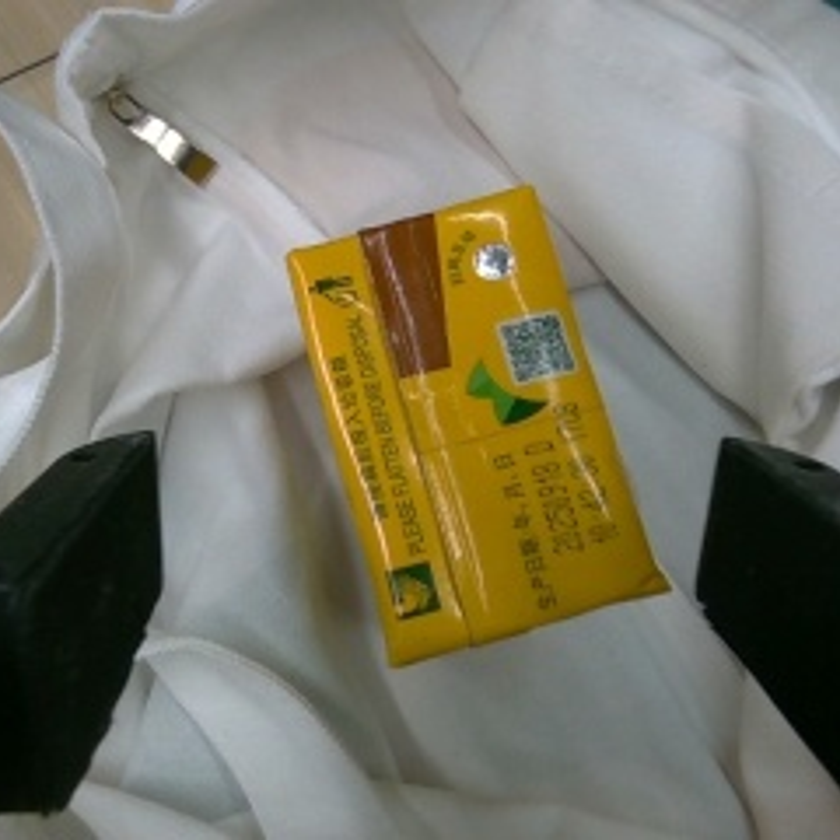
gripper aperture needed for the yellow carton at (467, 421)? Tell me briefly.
roughly 3.8 centimetres
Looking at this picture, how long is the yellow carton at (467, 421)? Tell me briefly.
Approximately 6.2 centimetres.
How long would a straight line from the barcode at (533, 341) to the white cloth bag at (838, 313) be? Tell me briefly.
Roughly 10.4 centimetres.
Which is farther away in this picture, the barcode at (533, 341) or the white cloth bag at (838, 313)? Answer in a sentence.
The white cloth bag is more distant.
